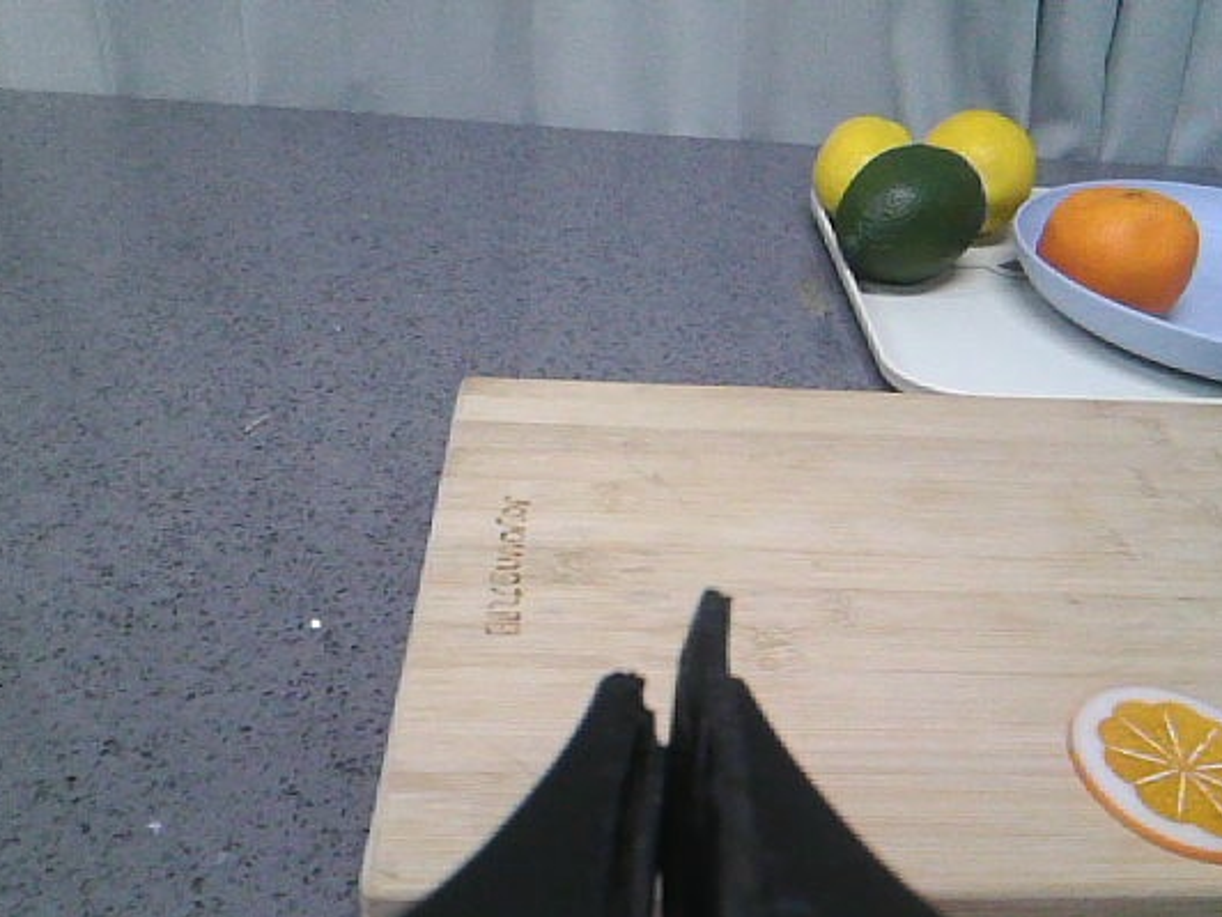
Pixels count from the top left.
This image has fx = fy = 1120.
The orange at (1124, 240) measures 7 cm across.
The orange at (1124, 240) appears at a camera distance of 53 cm.
